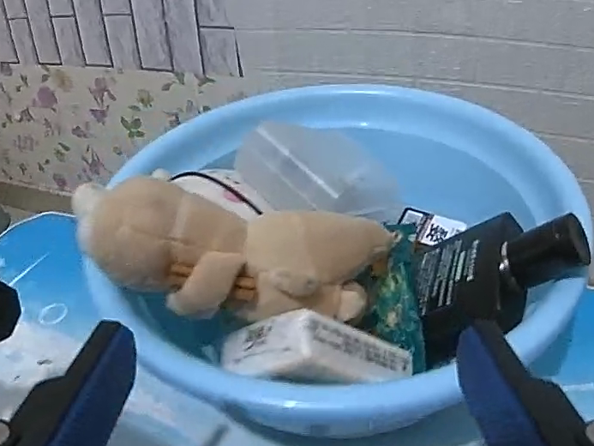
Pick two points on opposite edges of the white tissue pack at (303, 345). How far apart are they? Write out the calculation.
Physical size ~ 7.1 cm
Edge pixels: (224, 341), (409, 352)
Size in pixels = sqrt((409 - 224)**2 + (352 - 341)**2) = 185 px
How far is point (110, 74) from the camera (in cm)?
100.3
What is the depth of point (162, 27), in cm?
89.8
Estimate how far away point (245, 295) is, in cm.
18.6
